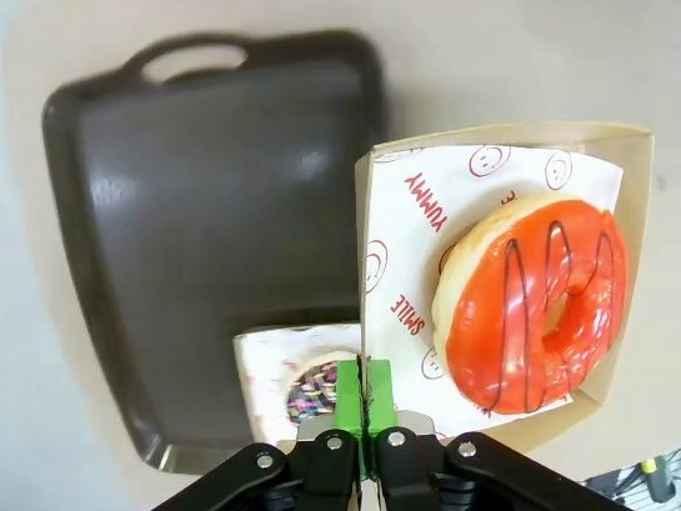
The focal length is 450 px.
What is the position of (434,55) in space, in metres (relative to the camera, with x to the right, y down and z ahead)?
(0.069, -0.150, 0.313)

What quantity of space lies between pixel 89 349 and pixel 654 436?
647mm

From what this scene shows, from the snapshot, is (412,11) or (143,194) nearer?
(412,11)

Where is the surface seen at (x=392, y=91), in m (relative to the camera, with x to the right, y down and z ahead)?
(0.039, -0.122, 0.322)

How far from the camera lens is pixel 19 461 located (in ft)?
1.548

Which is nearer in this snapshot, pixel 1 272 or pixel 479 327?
pixel 479 327

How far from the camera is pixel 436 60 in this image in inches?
12.35

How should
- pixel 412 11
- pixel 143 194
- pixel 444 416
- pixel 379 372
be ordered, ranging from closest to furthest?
1. pixel 379 372
2. pixel 444 416
3. pixel 412 11
4. pixel 143 194

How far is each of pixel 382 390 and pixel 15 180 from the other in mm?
409

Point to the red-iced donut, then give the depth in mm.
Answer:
(531, 305), 137 mm

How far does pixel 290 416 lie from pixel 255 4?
0.336m

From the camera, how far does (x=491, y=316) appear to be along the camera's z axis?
0.136 metres

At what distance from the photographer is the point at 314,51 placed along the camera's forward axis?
0.307m

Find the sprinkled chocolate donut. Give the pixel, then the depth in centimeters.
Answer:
[314, 387], 35.7 centimeters

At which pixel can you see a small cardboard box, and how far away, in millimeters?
(500, 173), 139 millimeters

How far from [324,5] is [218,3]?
0.083 m

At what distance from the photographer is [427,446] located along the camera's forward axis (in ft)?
0.340

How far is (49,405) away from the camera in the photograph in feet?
1.411

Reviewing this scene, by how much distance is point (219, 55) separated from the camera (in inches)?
12.13

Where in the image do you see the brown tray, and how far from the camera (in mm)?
[201,193], 348 mm

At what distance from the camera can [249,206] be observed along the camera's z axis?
1.150 ft
